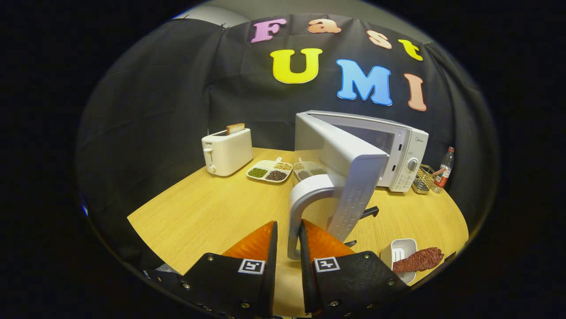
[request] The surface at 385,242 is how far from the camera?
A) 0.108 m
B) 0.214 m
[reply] B) 0.214 m
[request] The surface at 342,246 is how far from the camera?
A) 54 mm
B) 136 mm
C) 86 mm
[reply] C) 86 mm
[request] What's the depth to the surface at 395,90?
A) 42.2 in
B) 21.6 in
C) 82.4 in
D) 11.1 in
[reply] B) 21.6 in
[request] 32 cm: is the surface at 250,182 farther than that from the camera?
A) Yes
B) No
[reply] A) Yes
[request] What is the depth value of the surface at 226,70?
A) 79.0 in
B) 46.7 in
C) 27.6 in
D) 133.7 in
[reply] C) 27.6 in
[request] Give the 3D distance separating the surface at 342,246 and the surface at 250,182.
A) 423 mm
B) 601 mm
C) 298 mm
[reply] A) 423 mm
